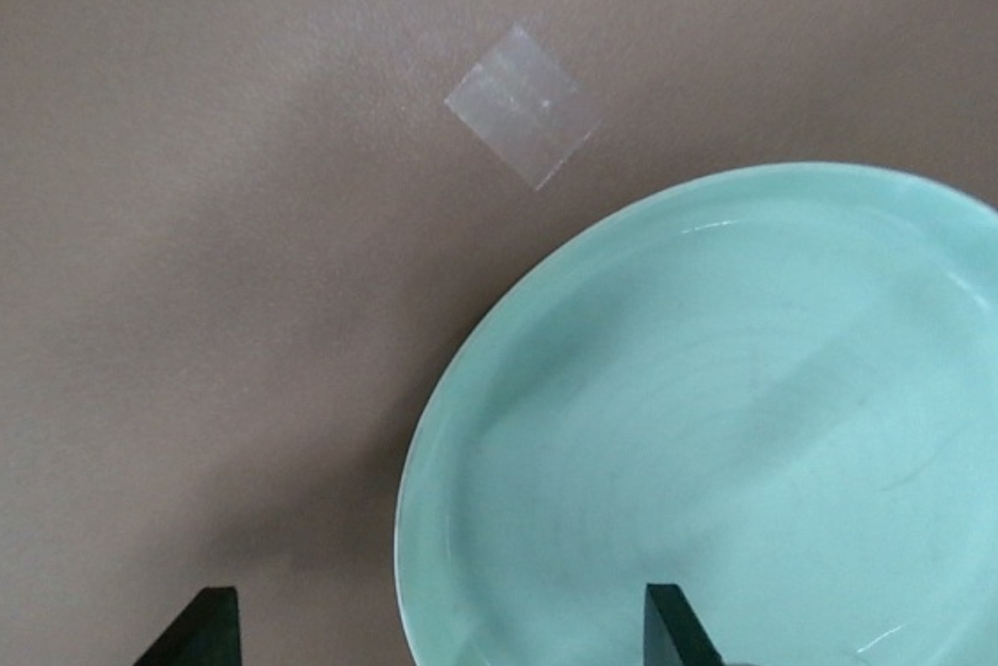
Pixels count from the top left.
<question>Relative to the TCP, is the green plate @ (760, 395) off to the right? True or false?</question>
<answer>true</answer>
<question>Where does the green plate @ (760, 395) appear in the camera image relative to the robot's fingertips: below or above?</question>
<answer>above</answer>
